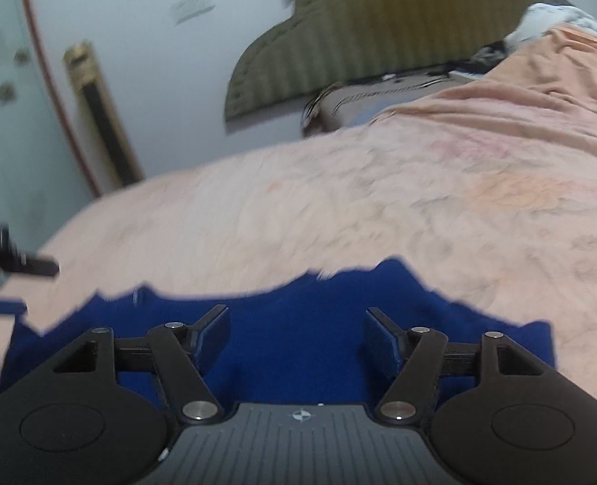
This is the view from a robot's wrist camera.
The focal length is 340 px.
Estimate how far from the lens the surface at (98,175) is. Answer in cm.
Around 140.0 cm
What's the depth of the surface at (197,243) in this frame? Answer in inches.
Around 14.8 in
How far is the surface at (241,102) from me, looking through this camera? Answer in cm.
Around 126.8 cm
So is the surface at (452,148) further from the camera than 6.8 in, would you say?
Yes
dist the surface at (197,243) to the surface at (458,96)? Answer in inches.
Around 19.6 in
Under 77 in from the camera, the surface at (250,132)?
Yes
